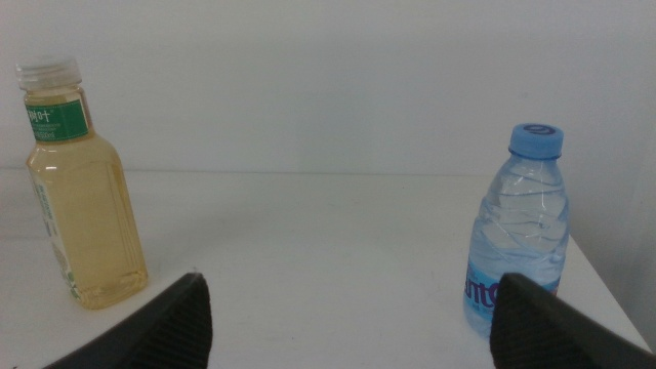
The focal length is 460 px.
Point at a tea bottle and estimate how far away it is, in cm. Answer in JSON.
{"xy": [83, 195], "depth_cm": 35.4}
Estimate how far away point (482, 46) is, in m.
0.561
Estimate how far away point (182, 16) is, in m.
0.577
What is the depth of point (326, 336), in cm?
36.0
